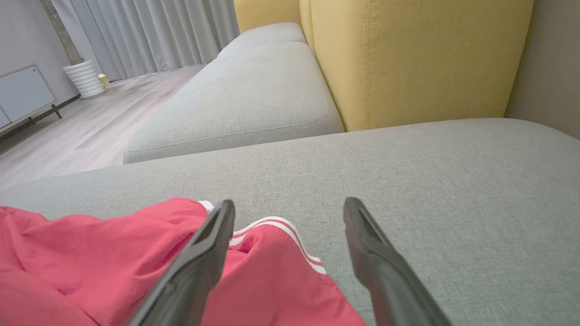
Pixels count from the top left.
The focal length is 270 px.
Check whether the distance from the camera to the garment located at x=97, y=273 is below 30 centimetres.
Yes
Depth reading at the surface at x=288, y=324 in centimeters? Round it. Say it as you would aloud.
Seventeen centimetres
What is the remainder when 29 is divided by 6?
The remainder is 5.
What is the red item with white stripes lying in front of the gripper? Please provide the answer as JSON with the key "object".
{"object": "garment"}
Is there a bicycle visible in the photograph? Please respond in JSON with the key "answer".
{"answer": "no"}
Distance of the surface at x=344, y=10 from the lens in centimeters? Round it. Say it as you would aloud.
Fifty-seven centimetres
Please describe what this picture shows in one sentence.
The picture shows two dark gripper fingers above a red garment with white stripes on a grey sofa with a yellow backrest, with a floor, a potted plant, a low cabinet and grey curtains in the background.
